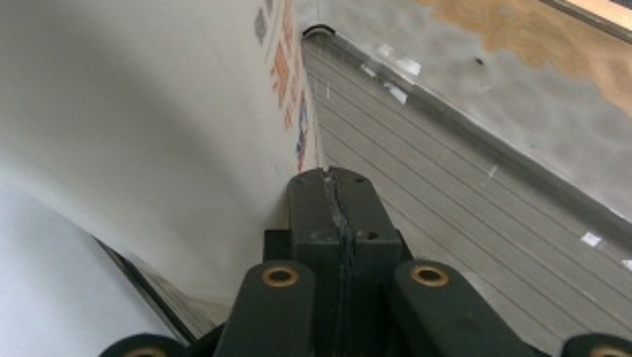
If I drew a straight line from the surface at (604, 85) to the surface at (515, 245), how long would it be (inches)?
Answer:
2.7
What's the distance from my viewpoint to the surface at (253, 327) (inches)?
Answer:
2.3
Hey, which is nearer the camera, the surface at (604, 85) or the surface at (429, 232)?
Answer:
surface at (604, 85)
Is the gap between the camera and the surface at (515, 245) smaller than 20 inches?
Answer:
yes
How far away does the surface at (511, 214) sit from the point where this was shot (inches)?
Answer:
7.5
